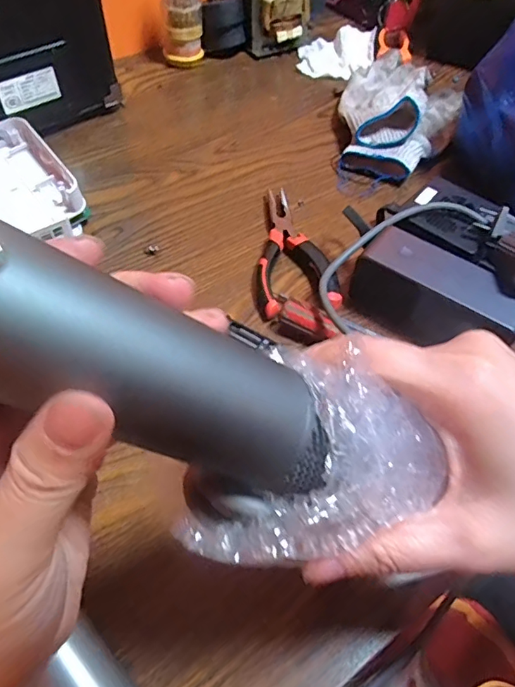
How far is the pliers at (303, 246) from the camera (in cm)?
45.4
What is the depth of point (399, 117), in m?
0.551
